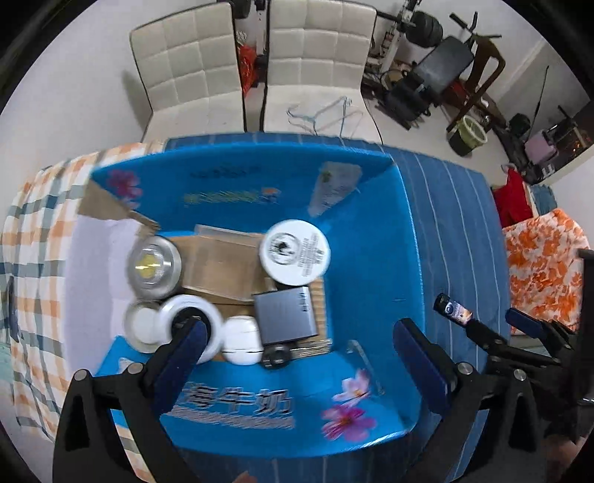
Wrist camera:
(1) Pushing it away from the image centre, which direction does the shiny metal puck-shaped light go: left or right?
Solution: left
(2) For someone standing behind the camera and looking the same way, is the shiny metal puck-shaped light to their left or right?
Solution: left
